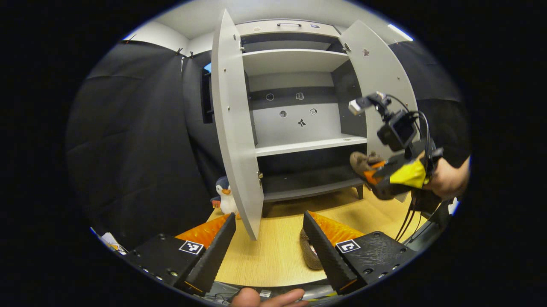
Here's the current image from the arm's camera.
Identify the one closer to the camera: the spot at (x=322, y=232) or the spot at (x=194, y=188). Tell me briefly. Should be the spot at (x=322, y=232).
Identify the one closer to the camera: the spot at (x=352, y=123) or the spot at (x=260, y=106). Tell me briefly. Should be the spot at (x=352, y=123).
Identify the one closer to the camera: the spot at (x=243, y=178) or the spot at (x=195, y=206). Tell me briefly. Should be the spot at (x=243, y=178).
From the camera, how far is the spot at (x=323, y=196)? Roughly is fine. Tell me briefly. Looks like 646 millimeters.
From the spot at (x=323, y=196), how far is the spot at (x=194, y=188)? Roughly is fine. Tell me briefly. Around 790 millimeters, point to point.
Estimate the real-world distance between the spot at (x=243, y=178) and the spot at (x=195, y=206). Roughly is fine. Tell me briefly. They're about 727 millimeters apart.
